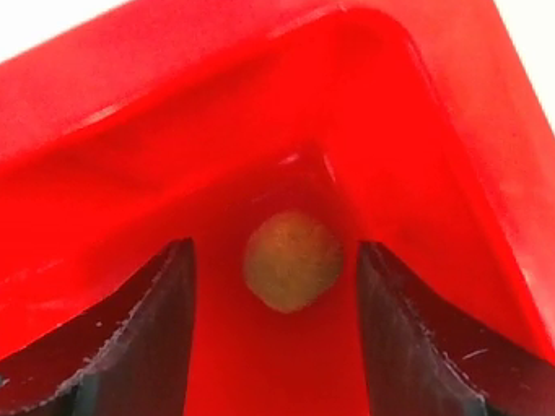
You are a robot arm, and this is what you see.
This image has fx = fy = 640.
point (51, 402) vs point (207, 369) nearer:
Point (51, 402).
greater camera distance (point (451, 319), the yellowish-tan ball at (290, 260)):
The yellowish-tan ball at (290, 260).
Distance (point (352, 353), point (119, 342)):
9.5 cm.
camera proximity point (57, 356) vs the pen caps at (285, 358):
Not visible.
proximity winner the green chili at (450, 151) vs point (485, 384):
No green chili in view.
